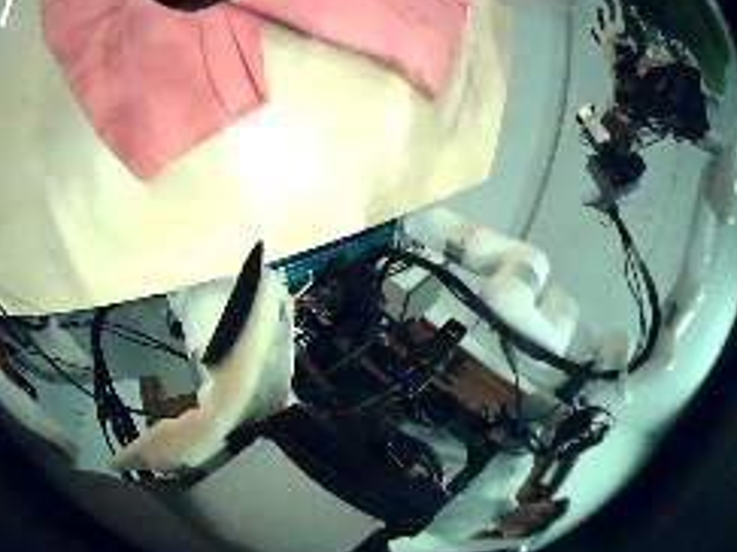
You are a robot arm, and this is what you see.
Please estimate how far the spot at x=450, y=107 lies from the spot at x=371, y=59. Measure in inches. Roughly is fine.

It comes to 9 in.

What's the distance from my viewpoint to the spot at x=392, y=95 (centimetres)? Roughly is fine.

About 25 cm.

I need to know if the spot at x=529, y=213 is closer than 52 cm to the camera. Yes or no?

No

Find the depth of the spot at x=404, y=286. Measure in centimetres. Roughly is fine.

It's 125 cm away.

